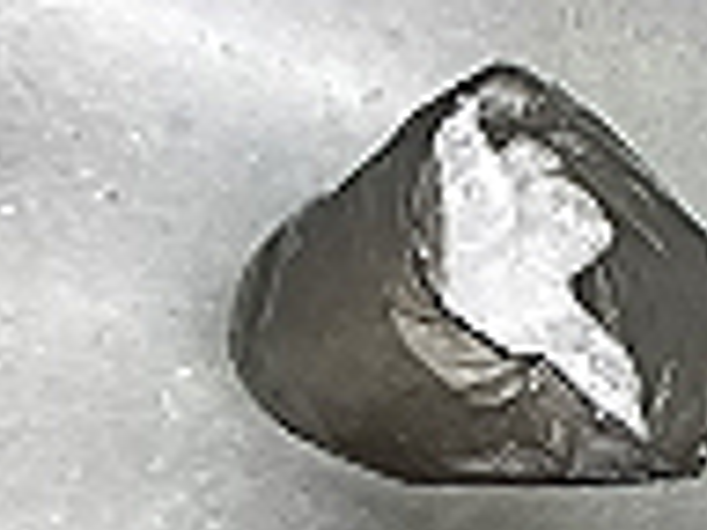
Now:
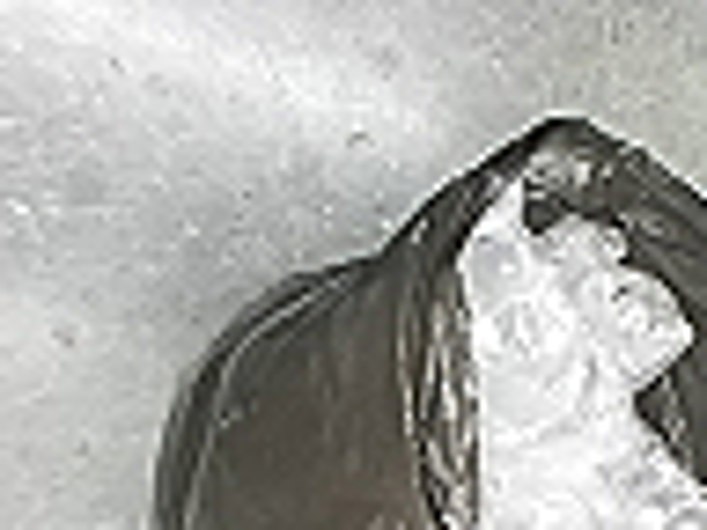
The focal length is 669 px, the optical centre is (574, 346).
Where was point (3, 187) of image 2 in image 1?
[125, 121]
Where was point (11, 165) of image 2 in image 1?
[130, 106]
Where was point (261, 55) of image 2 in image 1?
[303, 30]
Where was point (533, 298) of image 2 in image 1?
[482, 173]
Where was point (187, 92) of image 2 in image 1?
[249, 56]
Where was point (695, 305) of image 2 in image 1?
[620, 215]
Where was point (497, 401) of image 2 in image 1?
[459, 227]
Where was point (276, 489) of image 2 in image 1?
[327, 281]
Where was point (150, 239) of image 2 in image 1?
[224, 162]
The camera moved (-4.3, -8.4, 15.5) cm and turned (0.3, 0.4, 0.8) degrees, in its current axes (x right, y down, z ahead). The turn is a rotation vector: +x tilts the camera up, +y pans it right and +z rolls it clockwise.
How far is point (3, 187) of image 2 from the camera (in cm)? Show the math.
In image 1: (125, 121)
Lens distortion: small
With the camera's turn undone = (125, 121) rotated by (-0.3, -0.4, -0.8) degrees = (116, 130)
Parallax in x = 116 - 3 = 113 px
Pixels from centre = 116 - 574 = -458 px
Depth = (focal length * move right - pixels from centre * move ahead) / parallax = (669 * (-4.3) - (-458) * 15.5) / 113 = (-2876.7 - (-7099)) / 113 = 4222.3 / 113 = 37.4 cm
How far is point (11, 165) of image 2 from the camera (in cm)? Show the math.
In image 1: (130, 106)
Lens distortion: small
With the camera's turn undone = (130, 106) rotated by (-0.3, -0.4, -0.8) degrees = (121, 115)
Parallax in x = 121 - 11 = 110 px
Pixels from centre = 121 - 574 = -453 px
Depth = (focal length * move right - pixels from centre * move ahead) / parallax = (669 * (-4.3) - (-453) * 15.5) / 110 = (-2876.7 - (-7021.5)) / 110 = 4144.8 / 110 = 37.7 cm
